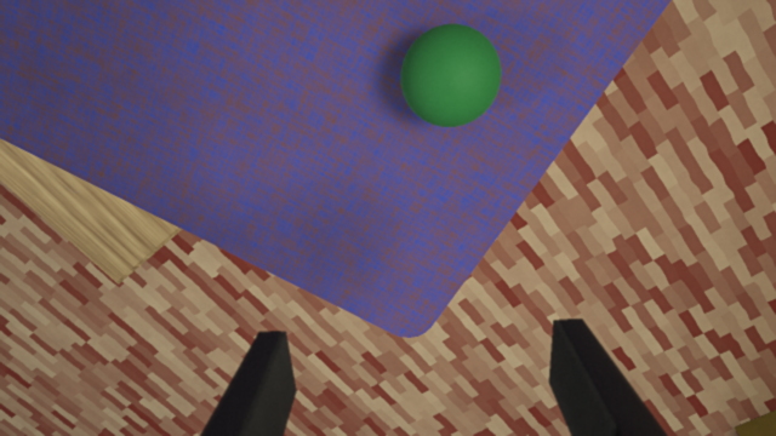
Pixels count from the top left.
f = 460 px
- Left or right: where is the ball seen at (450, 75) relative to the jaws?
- Right
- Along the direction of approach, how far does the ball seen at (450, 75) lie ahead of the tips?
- 8.8 cm
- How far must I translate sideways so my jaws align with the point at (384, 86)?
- 1.3 cm to the left
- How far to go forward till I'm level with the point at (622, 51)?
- 12.7 cm
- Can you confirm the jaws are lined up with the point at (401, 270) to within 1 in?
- No
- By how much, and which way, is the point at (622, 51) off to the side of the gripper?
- 9.5 cm to the right
